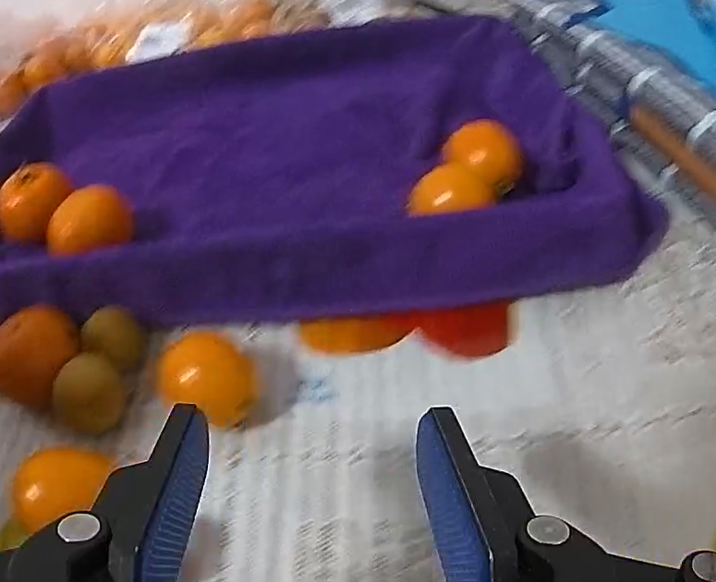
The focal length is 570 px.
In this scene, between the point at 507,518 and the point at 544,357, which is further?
the point at 544,357

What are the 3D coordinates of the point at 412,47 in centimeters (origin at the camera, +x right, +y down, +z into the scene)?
(3.7, -15.6, 34.1)

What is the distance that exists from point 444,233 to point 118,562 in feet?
0.510

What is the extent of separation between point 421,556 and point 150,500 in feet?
0.319

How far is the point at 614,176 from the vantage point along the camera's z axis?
8.13 inches

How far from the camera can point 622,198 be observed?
196mm

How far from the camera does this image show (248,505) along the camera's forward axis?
16.8cm

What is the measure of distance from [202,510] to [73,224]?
0.143 meters

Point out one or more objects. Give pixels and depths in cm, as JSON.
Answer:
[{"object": "purple-lined tray", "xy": [299, 146], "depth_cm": 30.1}, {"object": "printed tablecloth", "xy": [622, 414], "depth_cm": 17.5}]

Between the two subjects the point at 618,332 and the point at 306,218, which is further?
the point at 306,218

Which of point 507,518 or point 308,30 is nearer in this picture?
point 507,518

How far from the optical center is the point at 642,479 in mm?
157

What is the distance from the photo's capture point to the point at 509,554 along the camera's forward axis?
7.6 cm

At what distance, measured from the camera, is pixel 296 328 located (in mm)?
219

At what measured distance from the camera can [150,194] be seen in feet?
0.938

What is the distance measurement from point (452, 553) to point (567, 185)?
19.0 centimetres

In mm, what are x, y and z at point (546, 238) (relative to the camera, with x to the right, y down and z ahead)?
(69, -19, 199)

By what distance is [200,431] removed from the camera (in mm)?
109
